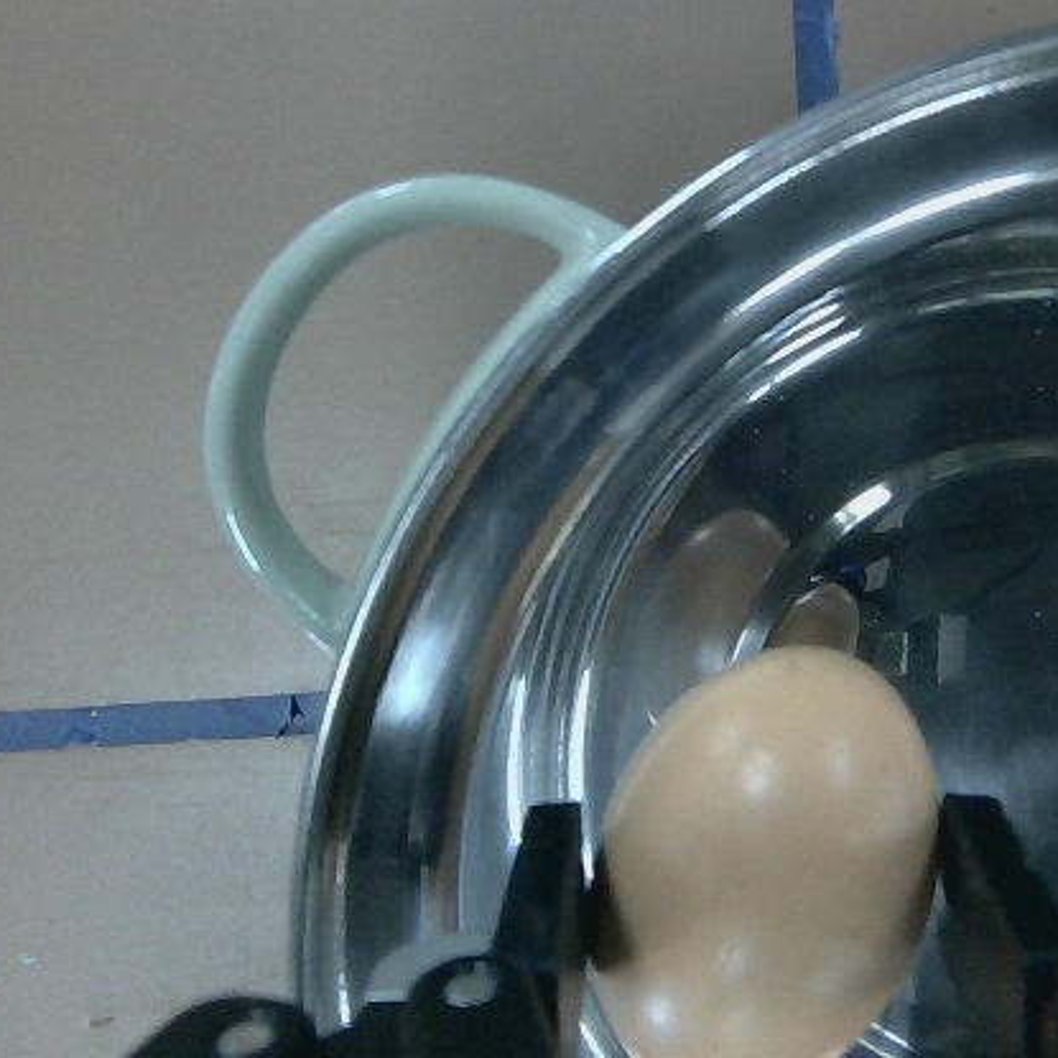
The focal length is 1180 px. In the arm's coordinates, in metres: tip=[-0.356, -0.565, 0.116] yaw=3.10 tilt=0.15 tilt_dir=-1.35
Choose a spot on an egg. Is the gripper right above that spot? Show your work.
Egg: pixel (771, 822)
Spot straight below the gripper: (759, 874)
Offset right in the image ≈ 0.001 m
Offset up in the image ≈ 0.013 m
Image right, in the arm's axes = (cos(yaw), sin(yaw)) = (cos(3.10), sin(3.10)) = (-0.999, 0.042)
Image up, in the arm's axes = (-sin(yaw), cos(yaw)) = (-0.042, -0.999)
Move = offset right · image right + offset up · image up = 0.001 · (-0.999, 0.042) + 0.013 · (-0.042, -0.999) = (-0.002, -0.013) m
New position = tip + move = (-0.356, -0.565) + (-0.002, -0.013) = (-0.358, -0.578) m
Length of the move = √((-0.002)² + (-0.013)²) = 0.013 m
Lined up (within 0.02 m)? 0.013 < 0.02, so yes
